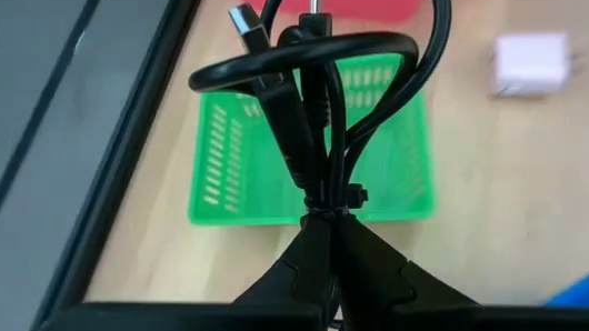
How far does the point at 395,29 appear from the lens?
0.31 m

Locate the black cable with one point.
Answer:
[320,88]

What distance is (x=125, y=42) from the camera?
1.45m

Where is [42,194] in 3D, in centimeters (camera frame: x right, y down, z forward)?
(-89.2, 10.5, 128.0)

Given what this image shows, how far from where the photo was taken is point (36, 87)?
1.50m

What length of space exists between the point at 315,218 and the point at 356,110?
204 mm

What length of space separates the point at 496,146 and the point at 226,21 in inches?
10.59

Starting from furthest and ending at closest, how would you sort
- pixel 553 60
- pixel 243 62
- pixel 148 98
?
pixel 148 98, pixel 553 60, pixel 243 62

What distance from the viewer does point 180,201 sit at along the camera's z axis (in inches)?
11.82

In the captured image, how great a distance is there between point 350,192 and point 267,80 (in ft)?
0.14

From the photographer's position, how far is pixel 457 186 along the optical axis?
249mm

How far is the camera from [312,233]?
0.290ft

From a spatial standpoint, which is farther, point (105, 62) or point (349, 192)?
point (105, 62)

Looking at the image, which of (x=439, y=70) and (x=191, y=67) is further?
(x=191, y=67)

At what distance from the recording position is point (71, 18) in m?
1.60

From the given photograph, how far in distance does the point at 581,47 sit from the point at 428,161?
0.17 meters

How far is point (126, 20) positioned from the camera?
1.50 metres

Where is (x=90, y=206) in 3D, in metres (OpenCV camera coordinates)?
(-0.168, 0.034, 0.298)
